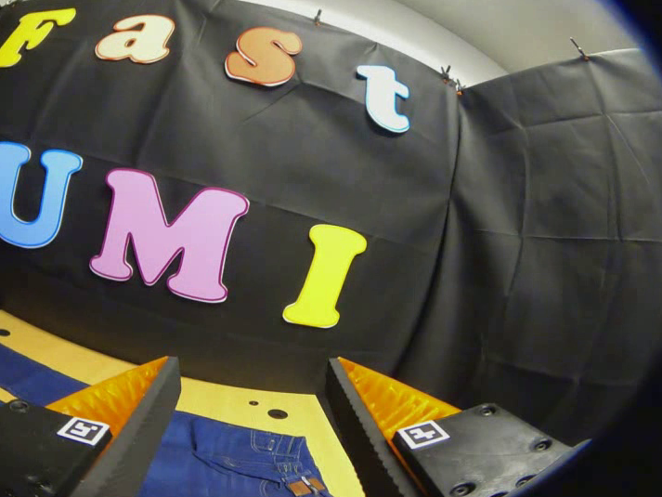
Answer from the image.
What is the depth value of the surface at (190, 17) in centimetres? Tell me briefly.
From the lens, the surface at (190, 17) is about 56.7 cm away.
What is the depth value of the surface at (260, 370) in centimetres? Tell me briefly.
From the lens, the surface at (260, 370) is about 77.1 cm away.
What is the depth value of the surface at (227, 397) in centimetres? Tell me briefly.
From the lens, the surface at (227, 397) is about 67.9 cm away.
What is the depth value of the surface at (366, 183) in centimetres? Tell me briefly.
From the lens, the surface at (366, 183) is about 81.6 cm away.
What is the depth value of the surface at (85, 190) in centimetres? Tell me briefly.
From the lens, the surface at (85, 190) is about 53.5 cm away.
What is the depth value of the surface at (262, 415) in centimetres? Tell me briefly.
From the lens, the surface at (262, 415) is about 64.4 cm away.
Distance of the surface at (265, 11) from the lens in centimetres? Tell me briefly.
Measured from the camera, the surface at (265, 11) is 66.6 cm away.
